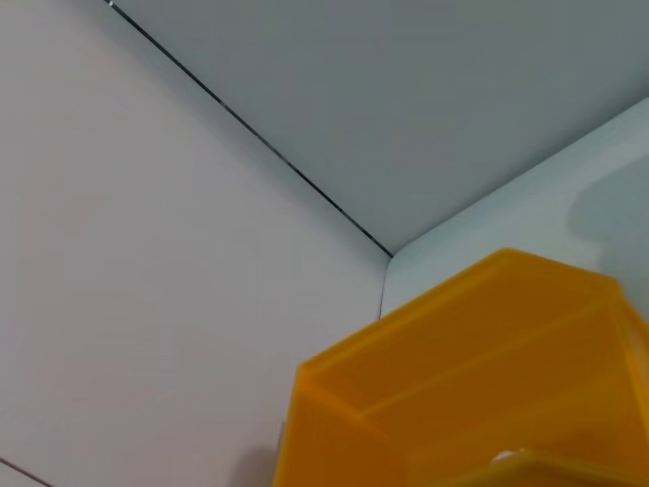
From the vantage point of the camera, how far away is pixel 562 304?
36.2 cm

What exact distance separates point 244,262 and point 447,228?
0.759 feet

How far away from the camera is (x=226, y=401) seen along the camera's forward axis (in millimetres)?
467

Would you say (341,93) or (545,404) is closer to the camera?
(545,404)

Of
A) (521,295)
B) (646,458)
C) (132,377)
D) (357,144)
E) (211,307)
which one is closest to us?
(646,458)

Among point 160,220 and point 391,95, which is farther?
point 391,95

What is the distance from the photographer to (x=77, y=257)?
0.434 metres

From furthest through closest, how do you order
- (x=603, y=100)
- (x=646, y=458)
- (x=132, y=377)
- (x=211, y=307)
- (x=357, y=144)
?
(x=357, y=144), (x=603, y=100), (x=211, y=307), (x=132, y=377), (x=646, y=458)

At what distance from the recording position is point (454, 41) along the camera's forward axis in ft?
1.809

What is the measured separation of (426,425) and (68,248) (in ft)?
0.923

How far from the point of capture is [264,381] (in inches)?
19.74

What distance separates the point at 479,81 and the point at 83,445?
0.442m

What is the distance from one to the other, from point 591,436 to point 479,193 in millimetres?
329

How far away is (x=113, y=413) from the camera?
40.1cm

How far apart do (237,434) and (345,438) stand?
0.272 feet

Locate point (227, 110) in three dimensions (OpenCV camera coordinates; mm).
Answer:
(-92, -139, 632)

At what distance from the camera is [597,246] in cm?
47.2

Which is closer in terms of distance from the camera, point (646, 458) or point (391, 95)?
point (646, 458)

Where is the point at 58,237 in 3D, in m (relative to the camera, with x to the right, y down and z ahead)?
(-0.179, -0.006, 0.430)

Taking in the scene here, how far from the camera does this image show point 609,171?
1.686 ft

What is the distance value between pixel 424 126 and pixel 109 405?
15.15 inches

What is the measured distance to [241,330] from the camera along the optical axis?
0.510 metres

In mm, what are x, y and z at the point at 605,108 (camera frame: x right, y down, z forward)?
(262, -126, 568)
